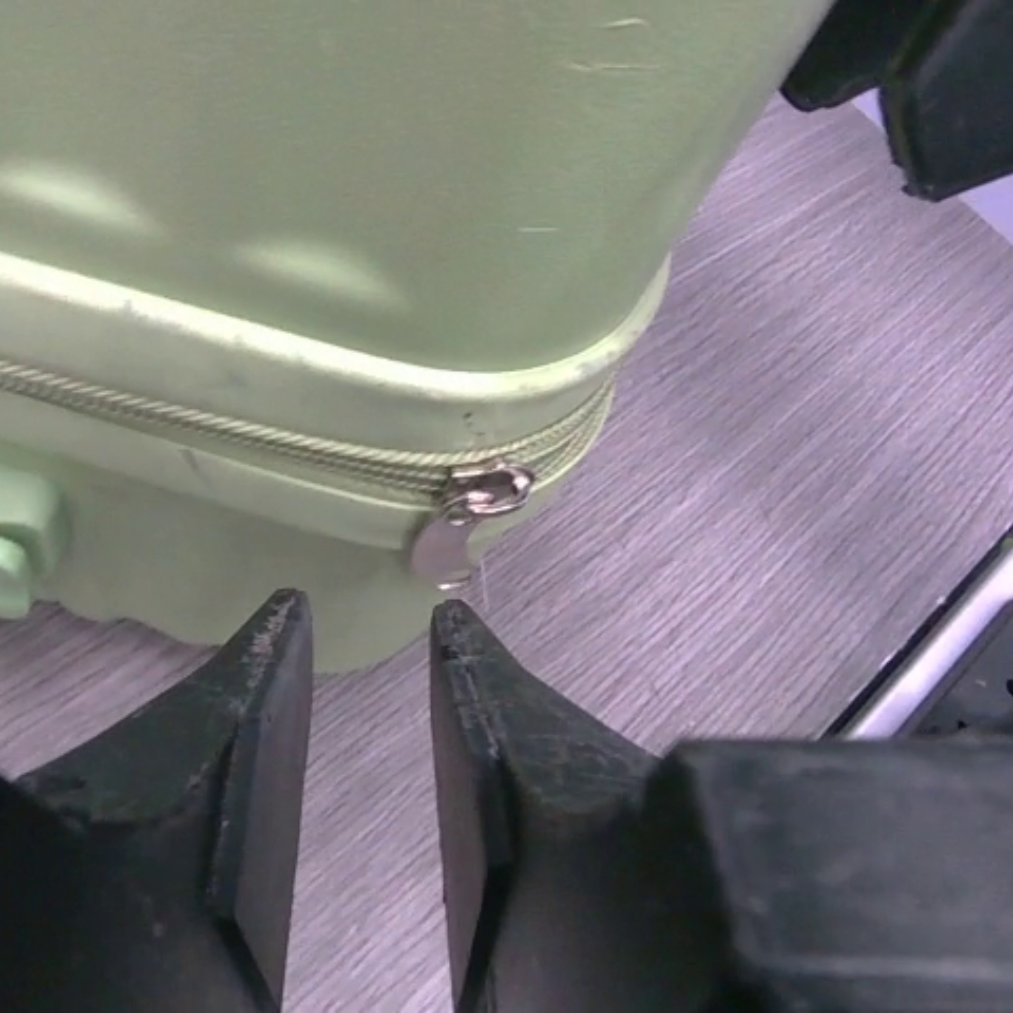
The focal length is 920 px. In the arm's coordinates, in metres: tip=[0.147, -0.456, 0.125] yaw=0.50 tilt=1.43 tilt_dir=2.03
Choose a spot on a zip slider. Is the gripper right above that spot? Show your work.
Zip slider: pixel (486, 490)
Going straight down, the gripper lands at: (270, 789)
Offset right in the picture ≈ 0.010 m
Offset up in the picture ≈ 0.010 m
Picture right, in the arm's axes = (cos(yaw), sin(yaw)) = (cos(0.50), sin(0.50)) = (0.878, 0.479)
Picture up, in the arm's axes = (-sin(yaw), cos(yaw)) = (-0.479, 0.878)
Move = offset right × picture right + offset up × picture up = 0.010 × (0.878, 0.479) + 0.010 × (-0.479, 0.878) = (0.004, 0.014) m
Target = tip + move = (0.147, -0.456) + (0.004, 0.014) = (0.151, -0.442) m
Distance to move = √(0.004² + 0.014²) = 0.015 m
Lined up (within 0.02 m)? 0.015 < 0.02, so yes
